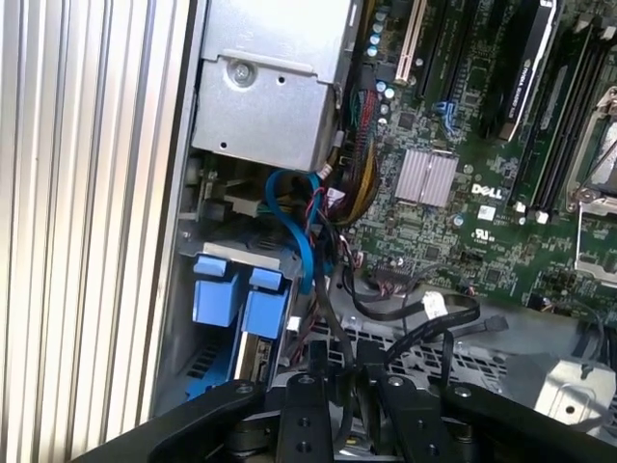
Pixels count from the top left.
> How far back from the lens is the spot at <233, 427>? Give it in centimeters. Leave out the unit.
10.2
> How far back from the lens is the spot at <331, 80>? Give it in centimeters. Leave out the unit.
18.1
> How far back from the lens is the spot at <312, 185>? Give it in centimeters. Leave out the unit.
24.8
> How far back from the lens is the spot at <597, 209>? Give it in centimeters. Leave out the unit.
30.9
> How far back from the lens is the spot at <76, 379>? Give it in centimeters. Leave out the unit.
42.8
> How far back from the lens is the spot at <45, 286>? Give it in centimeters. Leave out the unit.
40.7
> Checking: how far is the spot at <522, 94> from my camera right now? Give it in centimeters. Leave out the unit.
24.3
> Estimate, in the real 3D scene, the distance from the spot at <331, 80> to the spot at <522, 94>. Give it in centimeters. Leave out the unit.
14.2
